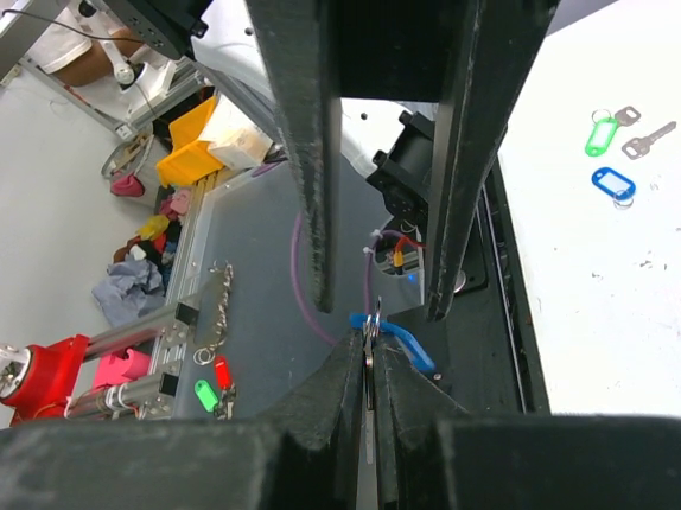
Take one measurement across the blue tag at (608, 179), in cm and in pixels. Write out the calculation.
Real size ≈ 4.5 cm
Edges: (596, 171), (631, 196)
Size in pixels = √((631 - 596)² + (196 - 171)²) = 43 px
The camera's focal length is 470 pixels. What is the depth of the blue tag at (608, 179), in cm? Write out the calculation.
Distance = focal length · real size / size in pixels = 470 · 4.5 / 43 = 49.2 cm
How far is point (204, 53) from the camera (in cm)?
39.9
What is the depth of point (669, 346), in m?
0.380
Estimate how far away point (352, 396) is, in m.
0.097
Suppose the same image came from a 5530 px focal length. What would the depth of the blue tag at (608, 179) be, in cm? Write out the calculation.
Distance = focal length · real size / size in pixels = 5530 · 4.5 / 43 = 578.7 cm
